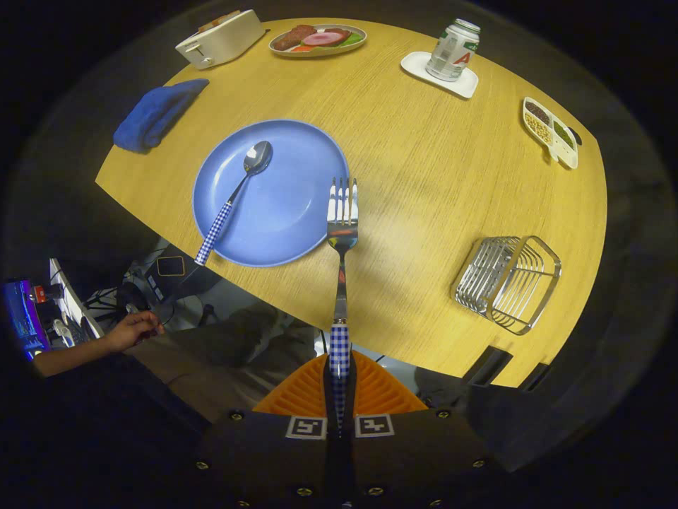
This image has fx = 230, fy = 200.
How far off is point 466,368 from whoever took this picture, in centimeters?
27.5 cm

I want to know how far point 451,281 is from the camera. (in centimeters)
27.3 cm

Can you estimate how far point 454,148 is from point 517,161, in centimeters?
12.3 cm

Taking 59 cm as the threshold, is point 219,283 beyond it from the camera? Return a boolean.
True

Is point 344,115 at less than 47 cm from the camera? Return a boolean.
True

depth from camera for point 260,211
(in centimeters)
27.8 cm

